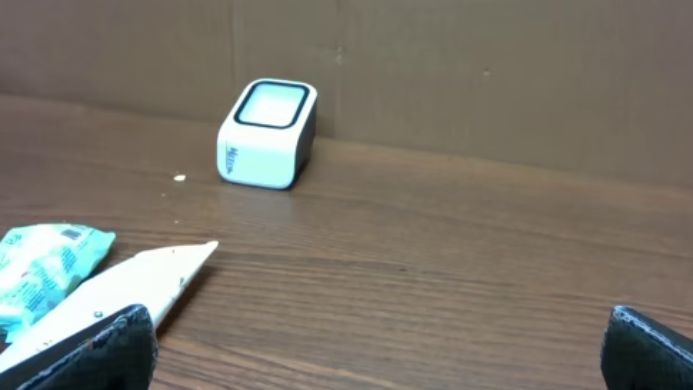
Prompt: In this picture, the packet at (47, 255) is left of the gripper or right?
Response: Left.

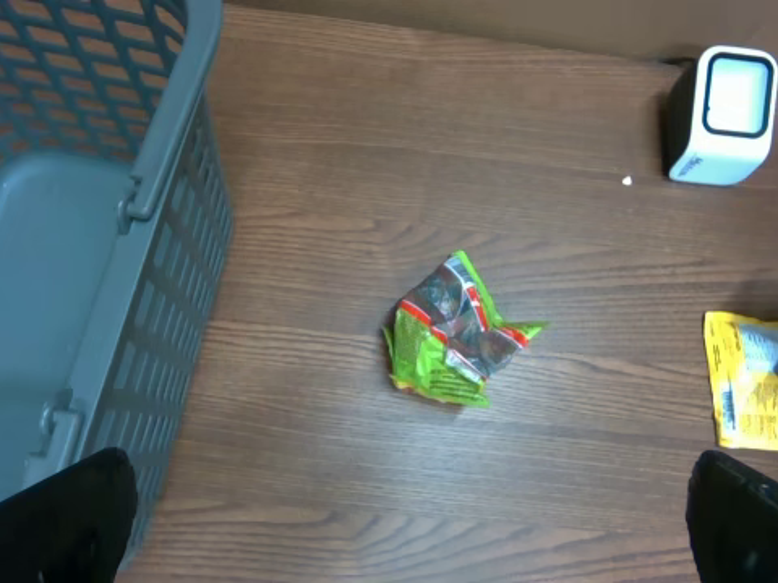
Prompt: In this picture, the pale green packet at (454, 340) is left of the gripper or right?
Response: Right.

